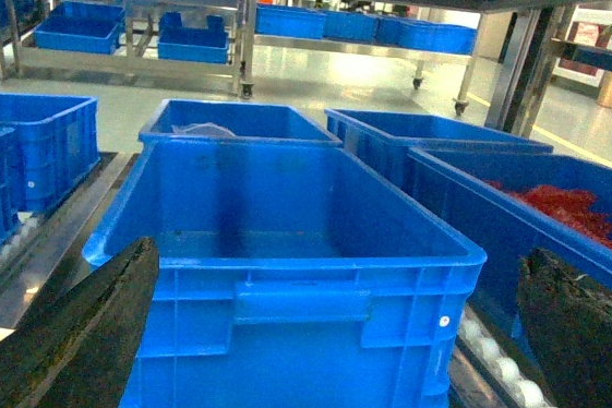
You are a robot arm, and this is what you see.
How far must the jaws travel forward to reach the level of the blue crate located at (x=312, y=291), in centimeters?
15.7 centimeters

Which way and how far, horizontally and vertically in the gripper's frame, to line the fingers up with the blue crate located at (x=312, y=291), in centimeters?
right by 1.2 centimeters, down by 16.6 centimeters

